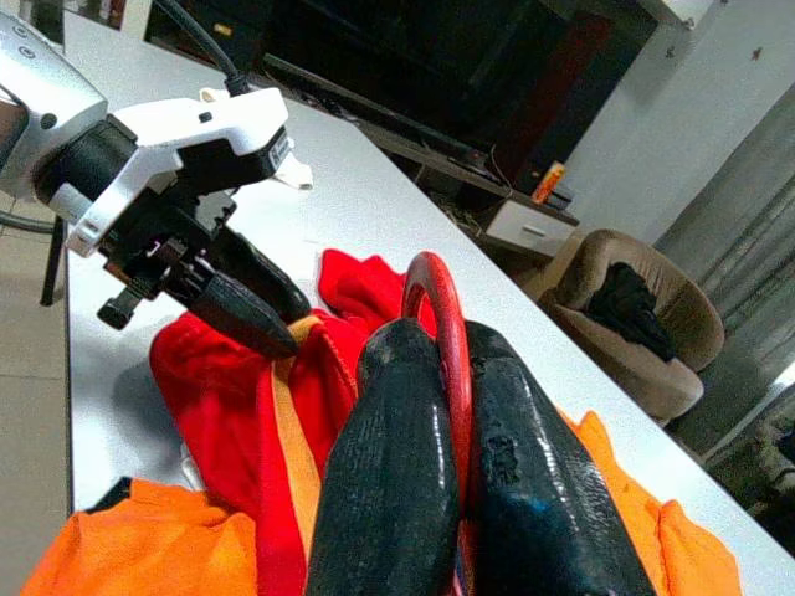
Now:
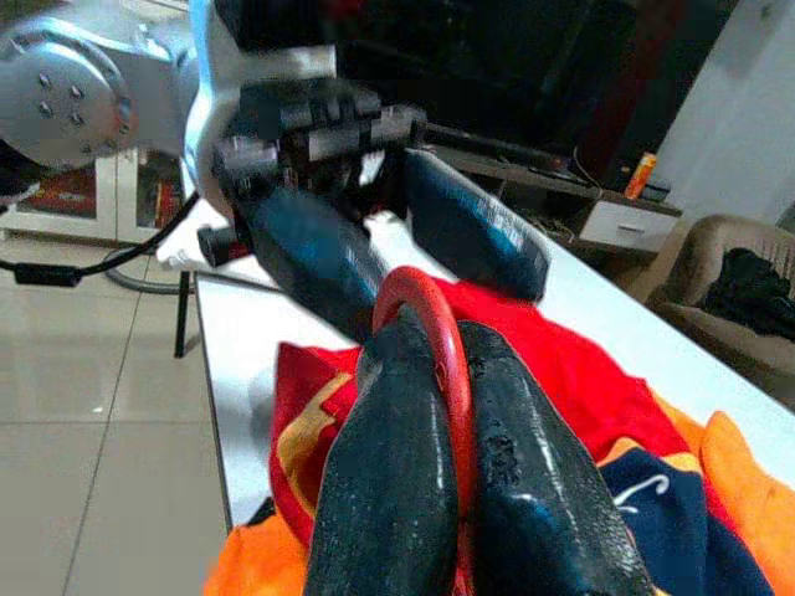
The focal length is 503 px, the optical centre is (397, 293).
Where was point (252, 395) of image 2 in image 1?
[121, 359]
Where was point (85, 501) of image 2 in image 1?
out of view
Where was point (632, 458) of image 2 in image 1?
hidden
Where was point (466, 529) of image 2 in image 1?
on the gripper
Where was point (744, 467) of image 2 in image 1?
[607, 464]
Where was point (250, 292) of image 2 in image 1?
hidden
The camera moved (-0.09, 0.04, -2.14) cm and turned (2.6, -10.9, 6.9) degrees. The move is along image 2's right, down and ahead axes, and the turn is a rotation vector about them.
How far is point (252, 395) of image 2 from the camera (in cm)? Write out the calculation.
Match in image 1: (121, 359)
Lens distortion: small
Without the rotation = (121, 359) rotated by (-2.6, 10.9, -6.9) degrees = (243, 401)
Shift in x = 243 − 252 = -9 px, too small to triangulate
Estimated depth ≈ 39.7 cm
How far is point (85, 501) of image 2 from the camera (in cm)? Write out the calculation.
Match in image 1: out of view, so can't triangulate
Estimated depth ≈ 95.5 cm
